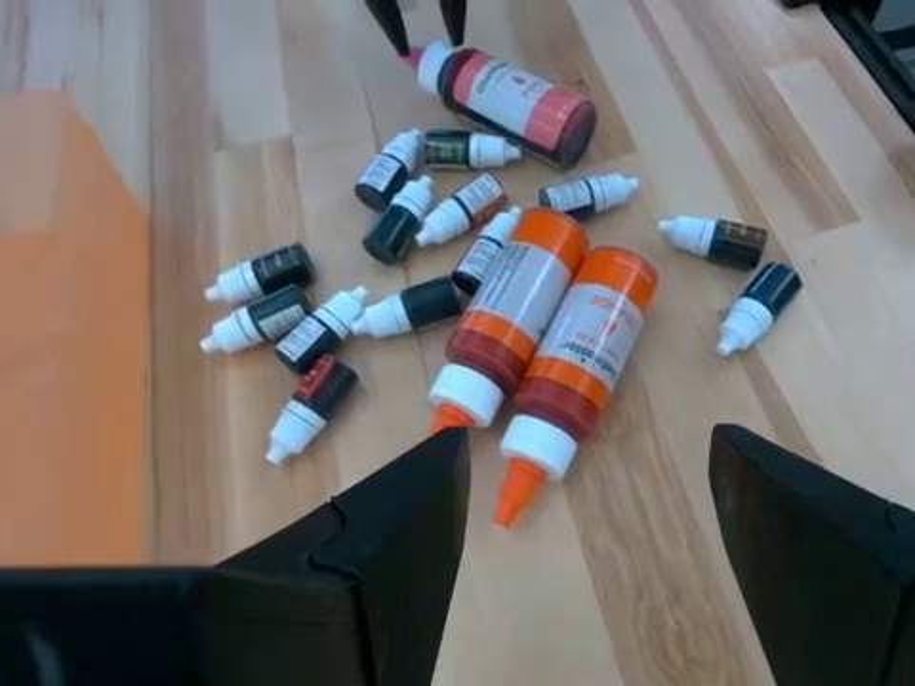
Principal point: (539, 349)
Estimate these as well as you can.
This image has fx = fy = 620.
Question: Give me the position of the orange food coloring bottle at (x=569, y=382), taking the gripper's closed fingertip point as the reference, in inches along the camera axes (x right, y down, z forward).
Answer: [0.1, -0.3, 4.8]

